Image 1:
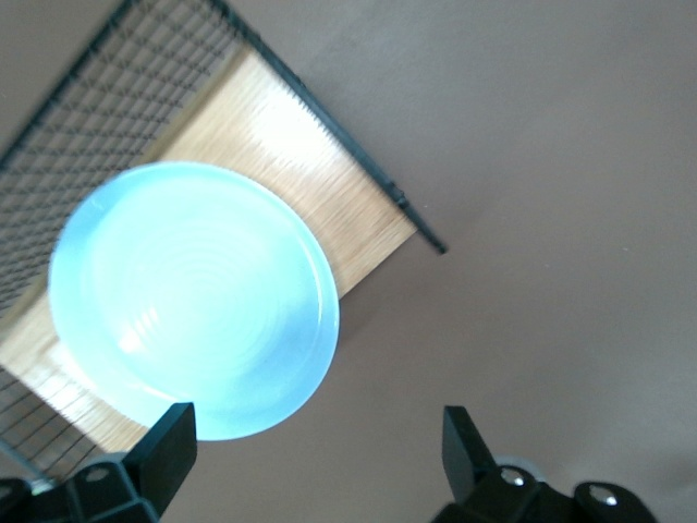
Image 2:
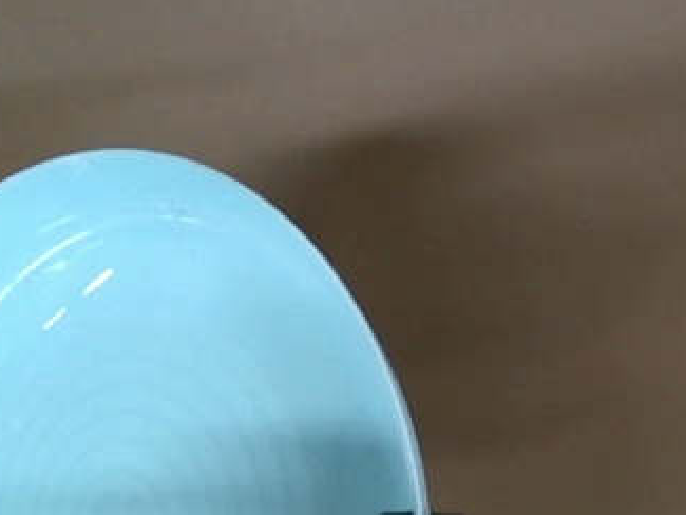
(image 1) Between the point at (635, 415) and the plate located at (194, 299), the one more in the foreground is the plate located at (194, 299).
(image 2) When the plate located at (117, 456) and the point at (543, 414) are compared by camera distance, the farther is the point at (543, 414).
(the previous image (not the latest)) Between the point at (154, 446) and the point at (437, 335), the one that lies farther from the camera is the point at (437, 335).
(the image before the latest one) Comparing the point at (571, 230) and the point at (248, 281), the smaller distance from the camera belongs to the point at (248, 281).
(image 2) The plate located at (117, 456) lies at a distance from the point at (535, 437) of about twelve inches.
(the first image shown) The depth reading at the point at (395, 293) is seventeen inches.
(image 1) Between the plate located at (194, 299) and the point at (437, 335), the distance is ten inches.
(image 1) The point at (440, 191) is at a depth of sixteen inches.
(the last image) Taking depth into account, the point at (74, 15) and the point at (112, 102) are two inches apart.
